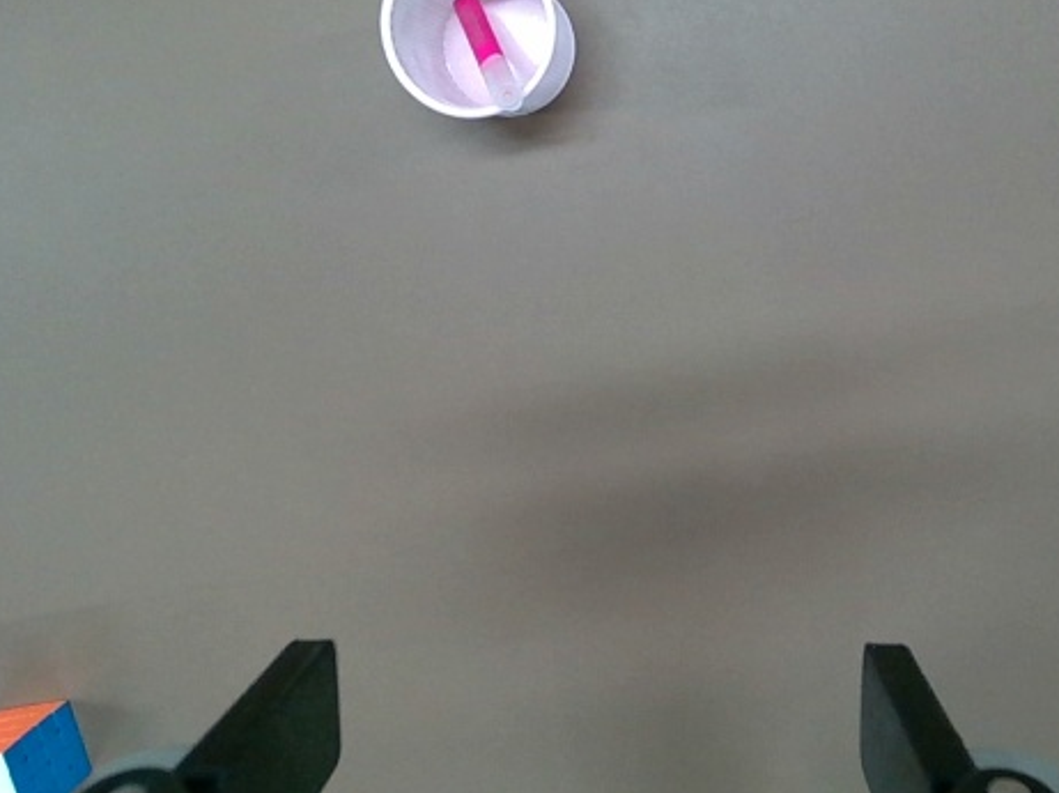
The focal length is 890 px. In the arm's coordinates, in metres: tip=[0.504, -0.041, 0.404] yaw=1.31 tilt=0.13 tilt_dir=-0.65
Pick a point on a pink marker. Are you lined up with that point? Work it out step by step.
Pink marker: at (497, 70)
Spot straight below the gripper: (674, 291)
Error right in the image ≈ -0.084 m
Error up in the image ≈ 0.131 m
Image right, in the arm's axes = (cos(yaw), sin(yaw)) = (cos(1.31), sin(1.31)) = (0.258, 0.966)
Image up, in the arm's axes = (-sin(yaw), cos(yaw)) = (-0.966, 0.258)
Move = error right × image right + error up × image up = -0.084 × (0.258, 0.966) + 0.131 × (-0.966, 0.258) = (-0.148, -0.047) m
Target = tip + move = (0.504, -0.041) + (-0.148, -0.047) = (0.356, -0.088) m
Length of the move = √((-0.148)² + (-0.047)²) = 0.155 m
Lined up (within 0.02 m)? 0.155 ≥ 0.02, so no
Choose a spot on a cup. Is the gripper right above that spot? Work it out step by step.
Cup: at (426, 42)
Spot straight below the gripper: (674, 291)
Error right in the image ≈ -0.137 m
Error up in the image ≈ 0.151 m
Image right, in the arm's axes = (cos(yaw), sin(yaw)) = (cos(1.31), sin(1.31)) = (0.258, 0.966)
Image up, in the arm's axes = (-sin(yaw), cos(yaw)) = (-0.966, 0.258)
Move = error right × image right + error up × image up = -0.137 × (0.258, 0.966) + 0.151 × (-0.966, 0.258) = (-0.181, -0.093) m
Target = tip + move = (0.504, -0.041) + (-0.181, -0.093) = (0.323, -0.134) m
Length of the move = √((-0.181)² + (-0.093)²) = 0.203 m
Lined up (within 0.02 m)? 0.203 ≥ 0.02, so no
